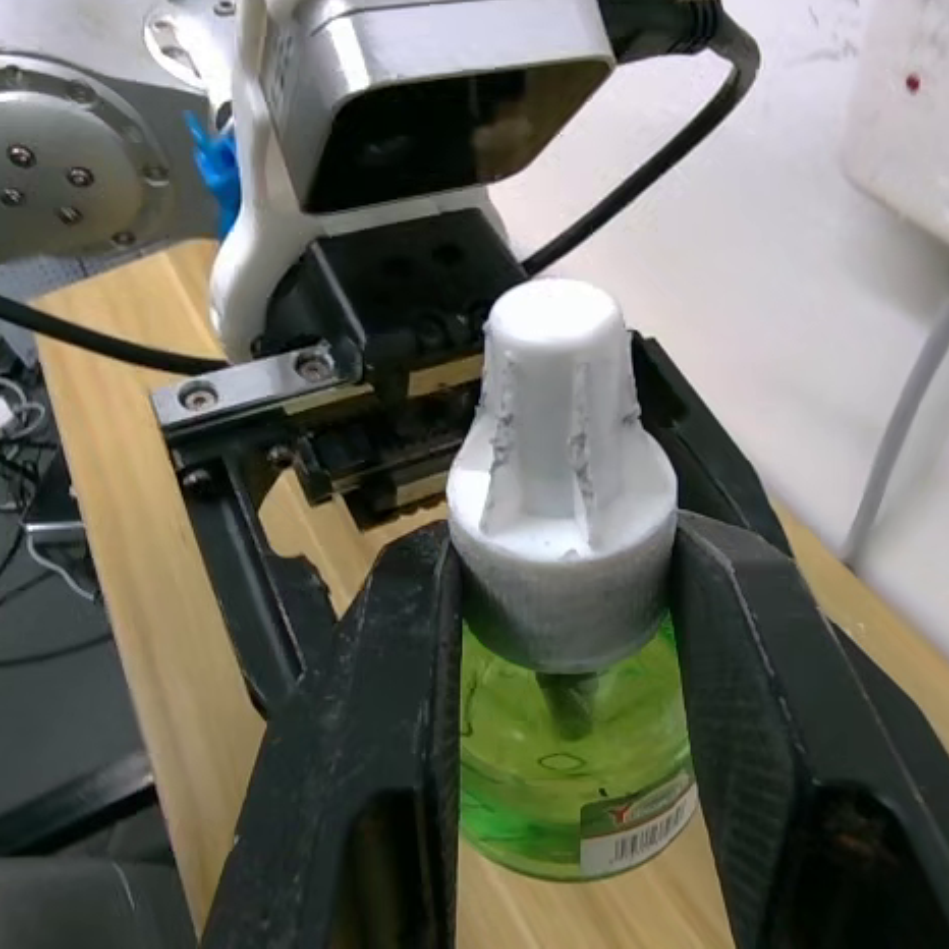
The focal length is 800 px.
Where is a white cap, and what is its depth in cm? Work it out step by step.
Location: (561, 481)
Edge pixels: (562, 280), (562, 673)
Size in the image = 673 - 280 = 393 px
True size ≈ 4.5 cm
Distance = focal length · true size / size in the image = 800 · 4.5 / 393 = 9.2 cm
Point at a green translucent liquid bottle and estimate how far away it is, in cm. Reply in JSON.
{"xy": [579, 780], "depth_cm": 10.4}
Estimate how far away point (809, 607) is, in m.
0.072
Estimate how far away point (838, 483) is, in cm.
35.8
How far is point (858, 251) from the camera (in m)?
0.294
